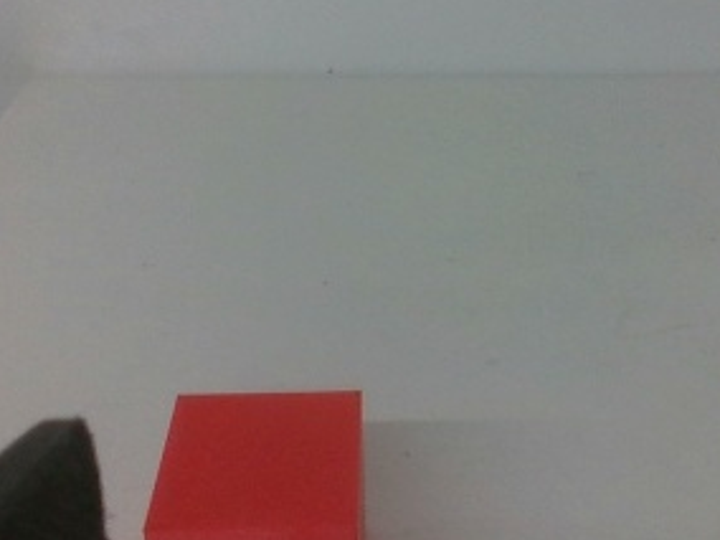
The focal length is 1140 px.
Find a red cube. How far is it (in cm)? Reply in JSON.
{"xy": [252, 533], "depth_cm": 26.5}
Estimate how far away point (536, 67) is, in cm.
65.1
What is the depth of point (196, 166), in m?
0.57
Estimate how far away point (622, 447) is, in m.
0.38
